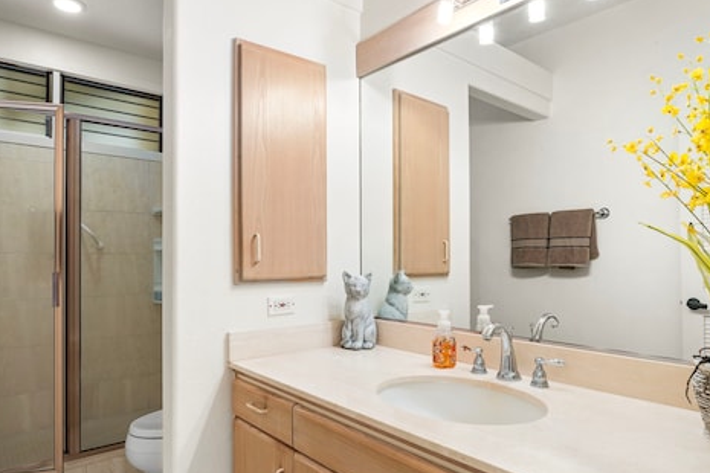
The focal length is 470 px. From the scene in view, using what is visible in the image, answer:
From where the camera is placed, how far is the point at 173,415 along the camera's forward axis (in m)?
1.55

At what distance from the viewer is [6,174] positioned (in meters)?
2.43

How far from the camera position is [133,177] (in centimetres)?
286

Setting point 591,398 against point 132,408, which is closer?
point 591,398

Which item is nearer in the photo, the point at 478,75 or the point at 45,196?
the point at 478,75

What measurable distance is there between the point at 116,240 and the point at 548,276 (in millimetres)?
2426

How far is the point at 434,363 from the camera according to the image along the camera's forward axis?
1.58 metres

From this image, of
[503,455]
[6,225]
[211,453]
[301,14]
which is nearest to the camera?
[503,455]

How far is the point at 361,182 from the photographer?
2089 mm

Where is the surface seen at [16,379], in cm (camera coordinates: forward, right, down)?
(238, -175, 74)

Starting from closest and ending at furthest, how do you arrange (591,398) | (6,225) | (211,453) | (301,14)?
1. (591,398)
2. (211,453)
3. (301,14)
4. (6,225)

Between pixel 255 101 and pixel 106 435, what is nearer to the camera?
pixel 255 101

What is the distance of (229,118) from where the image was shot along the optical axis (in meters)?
1.73

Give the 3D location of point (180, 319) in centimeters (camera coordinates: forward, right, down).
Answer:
(157, -59, 29)

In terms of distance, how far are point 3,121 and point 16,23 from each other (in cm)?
55

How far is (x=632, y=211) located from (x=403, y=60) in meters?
1.10

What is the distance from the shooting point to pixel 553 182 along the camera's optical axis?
1451 mm

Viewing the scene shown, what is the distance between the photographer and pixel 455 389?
143 cm

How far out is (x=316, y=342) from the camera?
1869 millimetres

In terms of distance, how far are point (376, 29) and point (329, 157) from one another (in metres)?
0.59

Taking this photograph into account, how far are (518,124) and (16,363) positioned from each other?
104 inches

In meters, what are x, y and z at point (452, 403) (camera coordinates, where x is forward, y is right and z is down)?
(1.42, 0.31, 0.53)

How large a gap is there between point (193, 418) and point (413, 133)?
1396 mm
